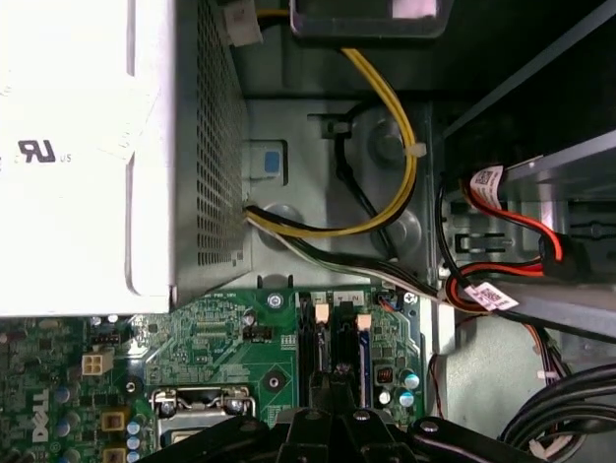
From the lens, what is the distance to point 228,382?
0.21 m

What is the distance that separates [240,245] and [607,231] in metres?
0.21

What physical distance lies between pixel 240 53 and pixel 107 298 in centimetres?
13.7

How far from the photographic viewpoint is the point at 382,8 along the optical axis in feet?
0.25

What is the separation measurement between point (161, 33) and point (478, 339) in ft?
0.75

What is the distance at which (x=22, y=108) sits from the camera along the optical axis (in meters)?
0.07

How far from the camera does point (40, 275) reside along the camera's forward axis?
6.8cm

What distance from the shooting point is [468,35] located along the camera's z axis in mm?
157

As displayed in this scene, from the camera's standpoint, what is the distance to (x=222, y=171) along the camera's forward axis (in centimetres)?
12.8

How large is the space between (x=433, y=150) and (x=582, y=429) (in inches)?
5.91

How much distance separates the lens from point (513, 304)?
13.6cm

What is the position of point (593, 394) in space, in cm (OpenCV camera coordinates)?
(11.3, 6.4, 15.2)

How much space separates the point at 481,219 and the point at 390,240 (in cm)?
5.4

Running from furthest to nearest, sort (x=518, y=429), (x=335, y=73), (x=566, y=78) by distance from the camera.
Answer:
(x=335, y=73) > (x=518, y=429) > (x=566, y=78)

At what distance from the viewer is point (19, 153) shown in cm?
6.8

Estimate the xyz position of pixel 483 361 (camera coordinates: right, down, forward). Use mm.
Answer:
(105, 77, 231)

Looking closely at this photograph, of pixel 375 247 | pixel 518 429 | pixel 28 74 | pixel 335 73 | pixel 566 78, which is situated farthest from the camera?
pixel 375 247

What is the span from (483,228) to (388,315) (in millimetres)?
75

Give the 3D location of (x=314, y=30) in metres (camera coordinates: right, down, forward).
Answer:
(0.001, -0.038, 0.074)

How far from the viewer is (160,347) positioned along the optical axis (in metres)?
0.21

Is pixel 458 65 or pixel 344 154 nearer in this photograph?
pixel 458 65

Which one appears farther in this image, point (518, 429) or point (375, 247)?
point (375, 247)

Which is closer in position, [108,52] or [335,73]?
[108,52]
